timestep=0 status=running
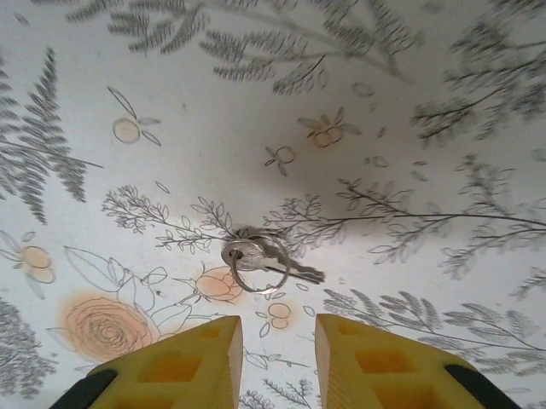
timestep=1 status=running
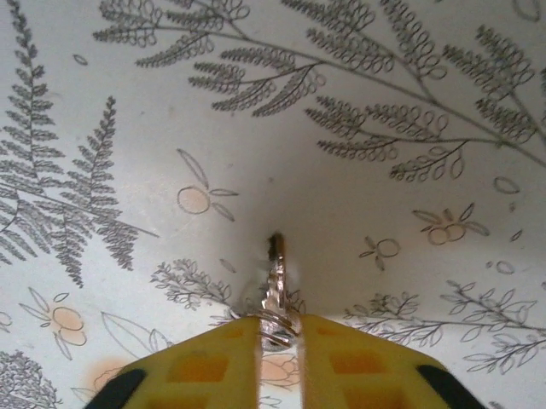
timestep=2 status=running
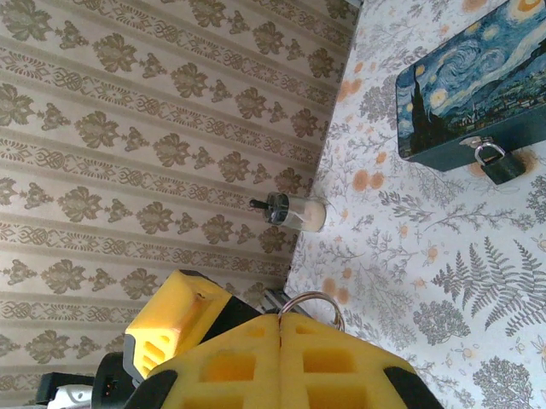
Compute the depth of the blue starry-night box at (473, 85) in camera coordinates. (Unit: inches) Around 13.7 in.
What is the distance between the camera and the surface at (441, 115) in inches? Around 14.8 in.
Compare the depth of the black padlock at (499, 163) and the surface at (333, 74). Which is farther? The surface at (333, 74).
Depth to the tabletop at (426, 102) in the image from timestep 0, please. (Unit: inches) Around 4.0 in.
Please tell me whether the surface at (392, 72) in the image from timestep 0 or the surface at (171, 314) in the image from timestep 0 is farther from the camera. The surface at (171, 314) in the image from timestep 0.
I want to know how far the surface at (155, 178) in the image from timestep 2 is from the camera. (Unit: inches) Around 26.1 in.
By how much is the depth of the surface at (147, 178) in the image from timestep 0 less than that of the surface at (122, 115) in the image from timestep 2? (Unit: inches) 19.9 in.
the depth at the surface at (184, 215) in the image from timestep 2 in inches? Around 27.6 in.
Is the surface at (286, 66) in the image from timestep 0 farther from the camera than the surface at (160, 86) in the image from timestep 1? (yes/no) Yes.
